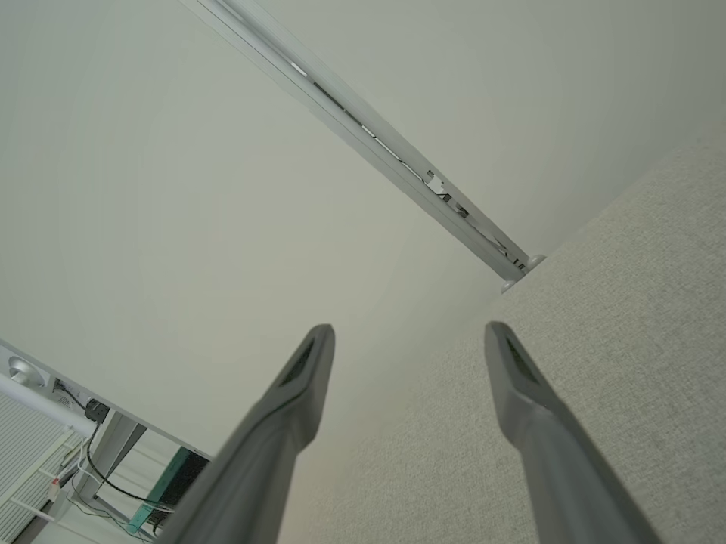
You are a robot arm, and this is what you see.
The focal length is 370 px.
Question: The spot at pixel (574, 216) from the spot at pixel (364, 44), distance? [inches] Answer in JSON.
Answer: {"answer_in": 18.2}

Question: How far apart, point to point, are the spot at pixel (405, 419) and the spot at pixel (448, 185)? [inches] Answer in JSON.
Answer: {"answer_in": 17.1}

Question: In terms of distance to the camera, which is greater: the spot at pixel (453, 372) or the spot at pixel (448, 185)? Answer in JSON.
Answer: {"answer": "spot at pixel (448, 185)"}

